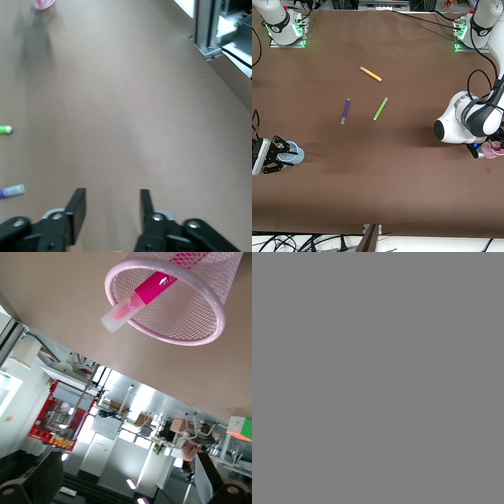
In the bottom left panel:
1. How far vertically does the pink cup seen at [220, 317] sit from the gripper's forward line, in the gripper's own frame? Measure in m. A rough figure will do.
up: 0.10 m
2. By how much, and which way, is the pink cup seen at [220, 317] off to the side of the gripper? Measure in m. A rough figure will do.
right: 0.05 m
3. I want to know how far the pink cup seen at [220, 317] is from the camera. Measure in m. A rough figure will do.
roughly 0.12 m
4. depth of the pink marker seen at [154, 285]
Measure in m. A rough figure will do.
roughly 0.15 m
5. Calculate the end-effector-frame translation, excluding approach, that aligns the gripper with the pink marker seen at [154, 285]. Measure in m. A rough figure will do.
right: 0.02 m, up: 0.12 m
